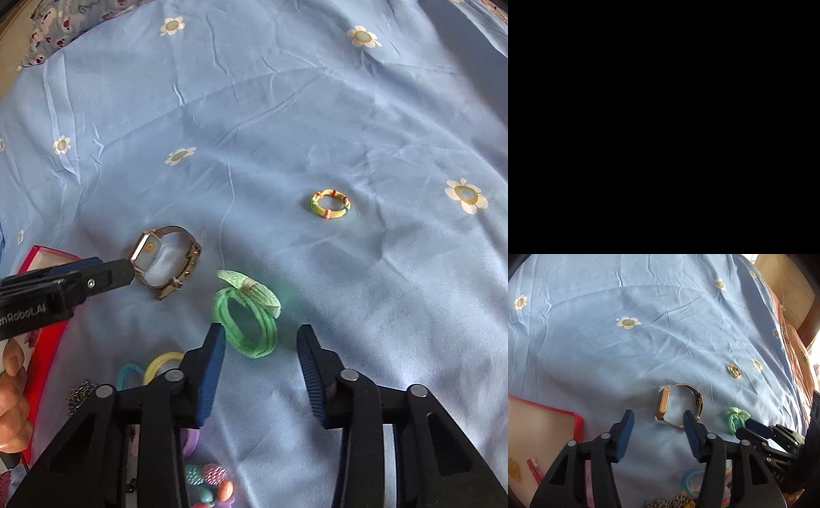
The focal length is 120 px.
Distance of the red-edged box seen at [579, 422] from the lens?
about 10.9 cm

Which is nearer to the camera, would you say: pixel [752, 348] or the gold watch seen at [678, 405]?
the gold watch seen at [678, 405]

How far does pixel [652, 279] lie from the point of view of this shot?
about 21.9 cm

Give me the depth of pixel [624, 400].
about 14.1 cm

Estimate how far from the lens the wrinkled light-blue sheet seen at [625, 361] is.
about 16.0 cm

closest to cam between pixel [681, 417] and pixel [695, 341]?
pixel [681, 417]

